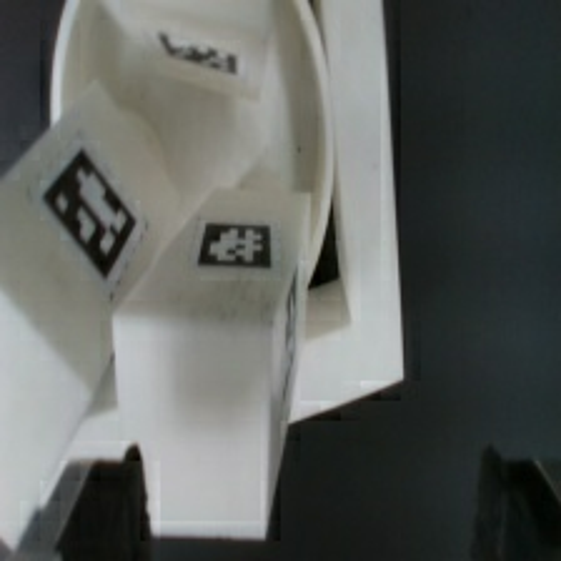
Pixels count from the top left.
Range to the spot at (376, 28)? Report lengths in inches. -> 5.5 inches.
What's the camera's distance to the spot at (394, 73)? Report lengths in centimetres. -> 17.1 centimetres.
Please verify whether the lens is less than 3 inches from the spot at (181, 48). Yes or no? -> No.
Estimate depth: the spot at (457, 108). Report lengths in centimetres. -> 17.6 centimetres.
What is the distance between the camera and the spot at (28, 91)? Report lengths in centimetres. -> 16.4 centimetres.
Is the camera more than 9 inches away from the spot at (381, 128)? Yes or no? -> No.
